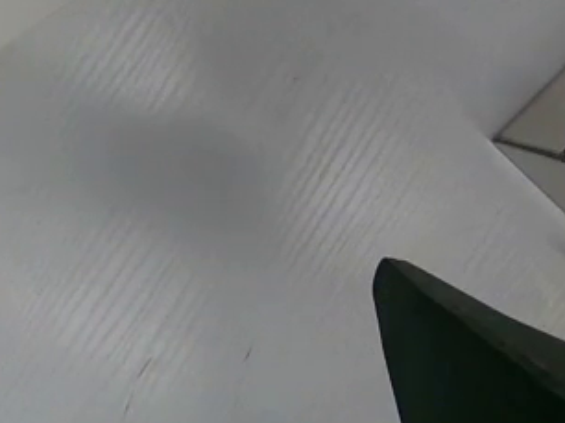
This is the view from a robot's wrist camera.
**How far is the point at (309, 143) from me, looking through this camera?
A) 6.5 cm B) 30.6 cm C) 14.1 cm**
B

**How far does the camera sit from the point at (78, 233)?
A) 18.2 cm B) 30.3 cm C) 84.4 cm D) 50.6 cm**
B

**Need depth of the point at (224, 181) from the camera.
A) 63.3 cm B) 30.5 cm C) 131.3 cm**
B

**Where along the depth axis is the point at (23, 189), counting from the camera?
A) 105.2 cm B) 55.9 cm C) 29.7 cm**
C

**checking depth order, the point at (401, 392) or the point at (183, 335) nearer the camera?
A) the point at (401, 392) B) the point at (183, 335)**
A

